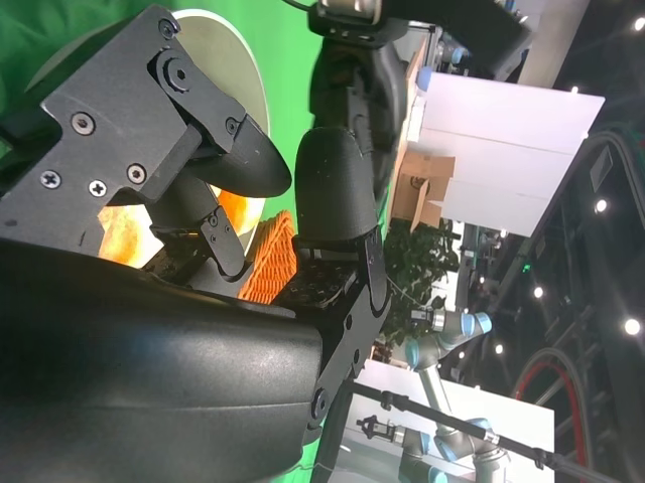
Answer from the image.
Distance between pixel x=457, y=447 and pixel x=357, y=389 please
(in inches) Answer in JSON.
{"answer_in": 37.5}

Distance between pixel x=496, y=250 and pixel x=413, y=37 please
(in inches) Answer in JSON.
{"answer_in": 161.3}

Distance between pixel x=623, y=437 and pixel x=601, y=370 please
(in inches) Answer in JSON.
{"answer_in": 23.4}

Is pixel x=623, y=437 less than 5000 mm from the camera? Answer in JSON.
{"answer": true}

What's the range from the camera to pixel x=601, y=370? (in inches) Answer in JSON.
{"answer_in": 144.4}

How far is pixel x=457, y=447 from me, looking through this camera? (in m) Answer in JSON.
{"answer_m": 1.560}

